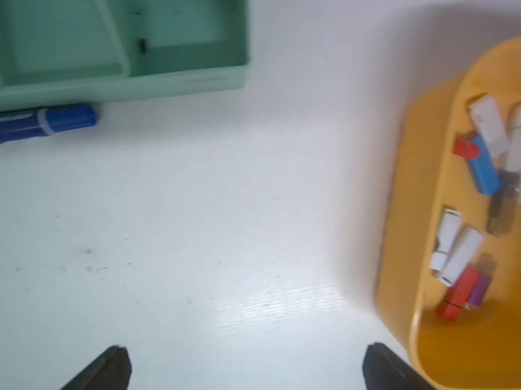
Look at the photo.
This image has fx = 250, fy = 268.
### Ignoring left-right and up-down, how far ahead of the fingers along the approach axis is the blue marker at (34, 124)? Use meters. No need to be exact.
~0.13 m

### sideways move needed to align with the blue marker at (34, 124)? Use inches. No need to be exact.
left by 6 in

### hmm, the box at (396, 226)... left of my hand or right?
right

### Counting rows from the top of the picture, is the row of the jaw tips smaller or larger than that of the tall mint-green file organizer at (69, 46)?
larger

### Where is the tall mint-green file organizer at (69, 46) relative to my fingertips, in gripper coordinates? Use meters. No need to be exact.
left by 0.13 m, up by 0.11 m, forward by 0.15 m

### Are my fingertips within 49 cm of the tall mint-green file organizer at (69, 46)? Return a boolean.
true

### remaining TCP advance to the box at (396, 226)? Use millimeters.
~128 mm

